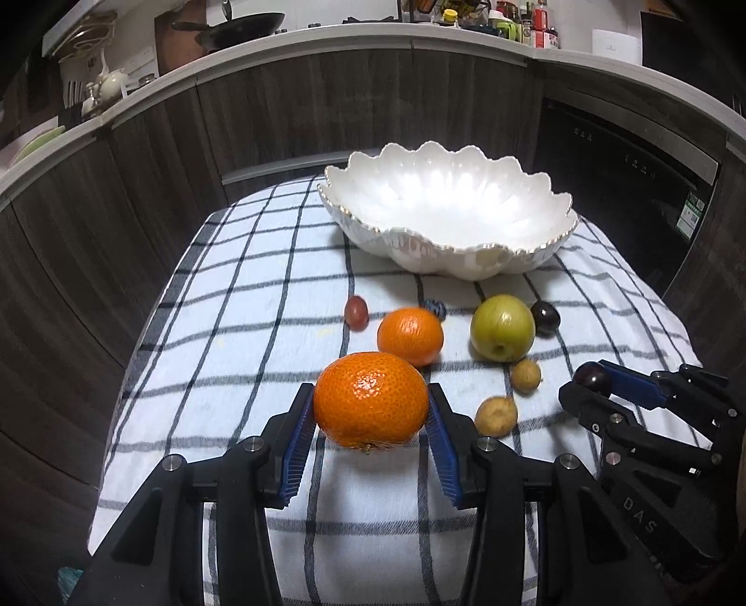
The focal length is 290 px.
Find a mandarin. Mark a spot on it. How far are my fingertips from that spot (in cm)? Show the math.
Where the fingertips would meet: at (368, 392), depth ≈ 13.1 cm
Mandarin: at (371, 400), depth ≈ 9.3 cm
Forward = object depth - fingertip depth = 9.3 - 13.1 = -3.8 cm
Right of the fingertips ≈ 0.1 cm
Down from the fingertips ≈ -0.7 cm
Straight-line distance = sqrt(forward^2 + right^2 + down^2) = sqrt((-3.8)^2 + 0.1^2 + (-0.7)^2) = 3.9 cm
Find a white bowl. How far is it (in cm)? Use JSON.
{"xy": [467, 215], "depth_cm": 32.7}
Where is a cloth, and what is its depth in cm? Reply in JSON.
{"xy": [247, 322], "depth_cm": 23.4}
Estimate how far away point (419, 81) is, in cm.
56.1
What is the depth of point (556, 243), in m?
0.186
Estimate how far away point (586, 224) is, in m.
0.312
